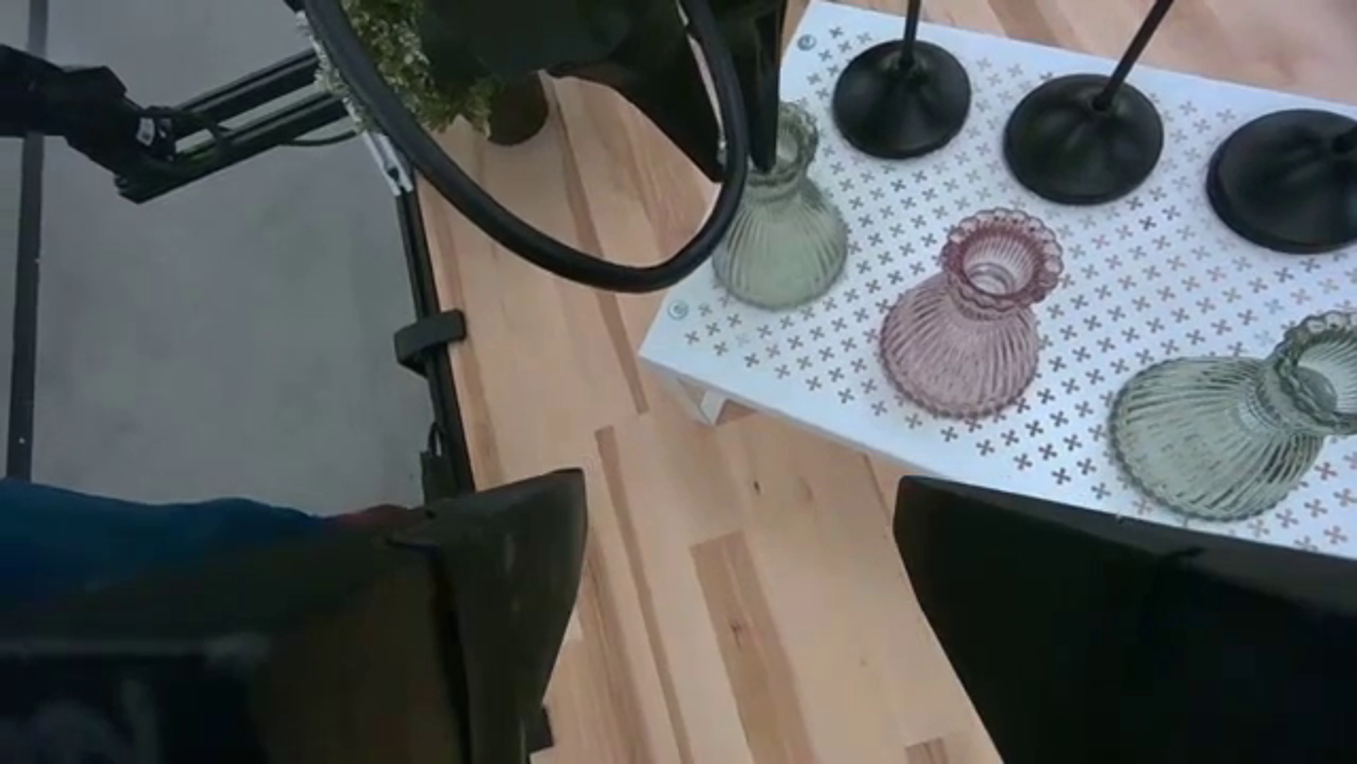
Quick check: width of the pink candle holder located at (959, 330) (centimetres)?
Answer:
About 5.5 cm
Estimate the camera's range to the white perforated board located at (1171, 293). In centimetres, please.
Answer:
About 30.6 cm
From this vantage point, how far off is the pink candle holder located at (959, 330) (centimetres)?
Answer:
About 27.5 cm
